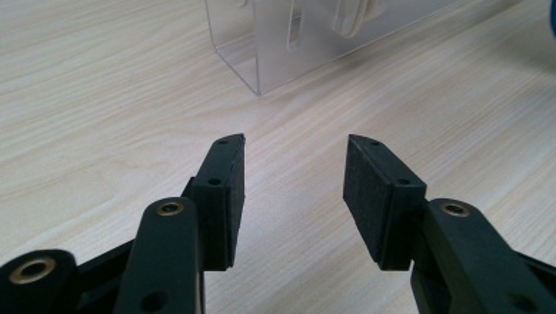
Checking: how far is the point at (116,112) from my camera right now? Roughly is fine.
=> It's about 8 in away.
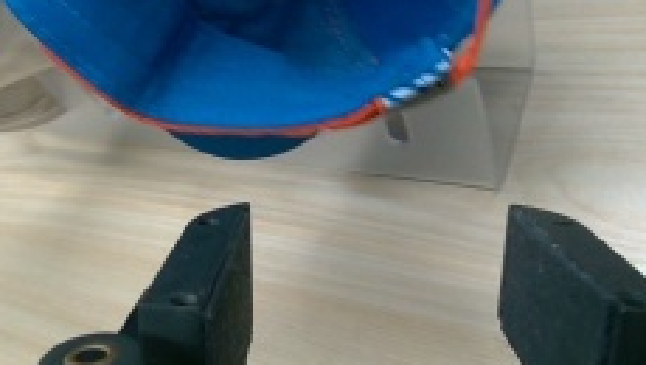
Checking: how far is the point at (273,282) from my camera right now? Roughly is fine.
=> It's about 10 in away.
